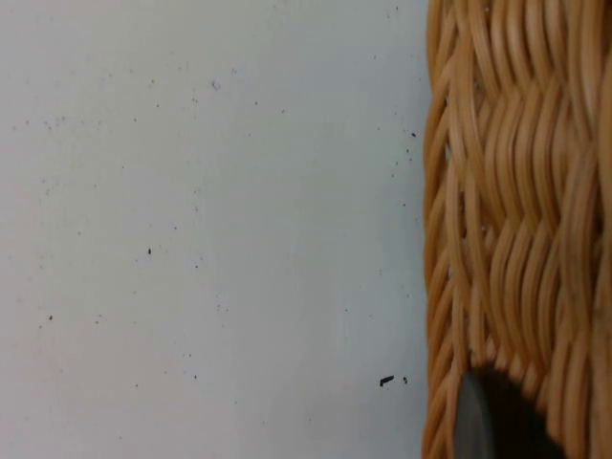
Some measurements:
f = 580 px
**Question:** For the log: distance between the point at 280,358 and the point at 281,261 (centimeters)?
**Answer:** 3.8 centimeters

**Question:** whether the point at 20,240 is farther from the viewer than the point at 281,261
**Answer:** no

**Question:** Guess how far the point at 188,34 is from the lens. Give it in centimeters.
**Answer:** 20.0 centimeters

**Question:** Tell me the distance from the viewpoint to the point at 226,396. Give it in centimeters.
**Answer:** 21.9 centimeters

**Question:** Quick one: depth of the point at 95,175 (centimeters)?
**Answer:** 18.7 centimeters

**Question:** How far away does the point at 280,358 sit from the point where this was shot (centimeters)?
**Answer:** 23.0 centimeters

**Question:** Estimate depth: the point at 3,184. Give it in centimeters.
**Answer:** 17.2 centimeters

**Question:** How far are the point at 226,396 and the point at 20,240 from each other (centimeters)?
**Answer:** 9.0 centimeters

